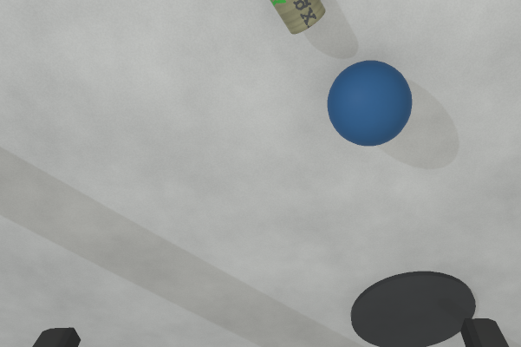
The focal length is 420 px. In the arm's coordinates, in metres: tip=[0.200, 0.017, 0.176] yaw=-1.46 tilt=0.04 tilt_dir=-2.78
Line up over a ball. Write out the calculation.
Ball: at (369, 103)
Spot straight below the gripper: (283, 97)
Gap right in the image ≈ 0.039 m
Gap up in the image ≈ 0.014 m
Image right, in the arm's axes = (cos(yaw), sin(yaw)) = (cos(-1.46), sin(-1.46)) = (0.111, -0.994)
Image up, in the arm's axes = (-sin(yaw), cos(yaw)) = (0.994, 0.111)
Move = gap right × image right + gap up × image up = 0.039 × (0.111, -0.994) + 0.014 × (0.994, 0.111) = (0.018, -0.037) m
Target = tip + move = (0.200, 0.017) + (0.018, -0.037) = (0.218, -0.020) m
Length of the move = √(0.018² + (-0.037)²) = 0.041 m
Lined up to begin with (within 0.02 m)? 0.041 ≥ 0.02, so no
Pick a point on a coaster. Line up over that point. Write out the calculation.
Coaster: at (412, 310)
Spot straight below the gripper: (283, 97)
Gap right in the image ≈ 0.089 m
Gap up in the image ≈ -0.182 m
Image right, in the arm's axes = (cos(yaw), sin(yaw)) = (cos(-1.46), sin(-1.46)) = (0.111, -0.994)
Image up, in the arm's axes = (-sin(yaw), cos(yaw)) = (0.994, 0.111)
Move = gap right × image right + gap up × image up = 0.089 × (0.111, -0.994) + (-0.182) × (0.994, 0.111) = (-0.171, -0.109) m
Target = tip + move = (0.200, 0.017) + (-0.171, -0.109) = (0.029, -0.092) m
Length of the move = √((-0.171)² + (-0.109)²) = 0.203 m
Lined up to begin with (within 0.02 m)? 0.203 ≥ 0.02, so no
